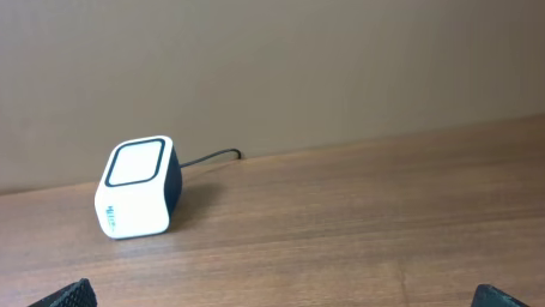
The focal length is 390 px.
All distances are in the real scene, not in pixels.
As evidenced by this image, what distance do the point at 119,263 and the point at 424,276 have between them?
1.098 ft

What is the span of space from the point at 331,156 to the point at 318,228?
18.8 cm

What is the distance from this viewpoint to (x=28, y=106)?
0.639 metres

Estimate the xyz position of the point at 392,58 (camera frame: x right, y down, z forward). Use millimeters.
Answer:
(179, -142, 575)

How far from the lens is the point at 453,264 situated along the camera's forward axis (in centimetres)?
35.0

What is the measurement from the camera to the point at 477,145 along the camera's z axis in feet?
1.791

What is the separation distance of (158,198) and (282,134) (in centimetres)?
23.9

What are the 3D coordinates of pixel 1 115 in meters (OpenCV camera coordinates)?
(-0.447, -0.062, 0.649)

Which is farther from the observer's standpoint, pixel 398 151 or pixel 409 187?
pixel 398 151

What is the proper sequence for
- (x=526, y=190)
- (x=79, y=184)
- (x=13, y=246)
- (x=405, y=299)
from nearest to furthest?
1. (x=405, y=299)
2. (x=526, y=190)
3. (x=13, y=246)
4. (x=79, y=184)

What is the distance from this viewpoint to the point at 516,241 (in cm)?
36.0

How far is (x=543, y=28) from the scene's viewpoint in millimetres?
544

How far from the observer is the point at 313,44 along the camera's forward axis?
57.3cm

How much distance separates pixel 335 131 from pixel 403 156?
11.7 cm

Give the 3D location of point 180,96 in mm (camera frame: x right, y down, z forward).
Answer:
(-145, -90, 618)

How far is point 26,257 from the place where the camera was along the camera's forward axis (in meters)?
0.502

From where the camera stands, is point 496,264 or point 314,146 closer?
point 496,264

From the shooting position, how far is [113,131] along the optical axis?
25.62 inches

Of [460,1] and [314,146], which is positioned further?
[314,146]

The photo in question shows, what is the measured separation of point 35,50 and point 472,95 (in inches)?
26.52

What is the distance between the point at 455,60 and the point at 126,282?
21.00 inches

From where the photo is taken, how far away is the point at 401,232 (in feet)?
1.329

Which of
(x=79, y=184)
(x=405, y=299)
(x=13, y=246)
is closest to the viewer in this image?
(x=405, y=299)
